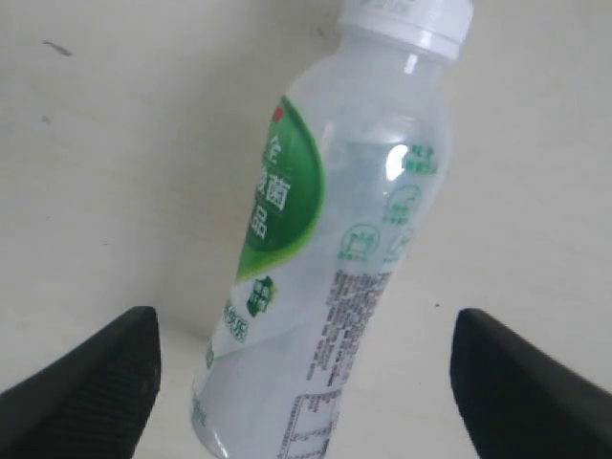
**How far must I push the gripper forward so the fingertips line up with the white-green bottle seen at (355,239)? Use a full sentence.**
Along where the gripper points, the separation between its tips and the white-green bottle seen at (355,239) is 3.3 centimetres.

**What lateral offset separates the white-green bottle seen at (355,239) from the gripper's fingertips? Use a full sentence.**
Relative to the jaws, the side-to-side position of the white-green bottle seen at (355,239) is 1.4 centimetres to the right.

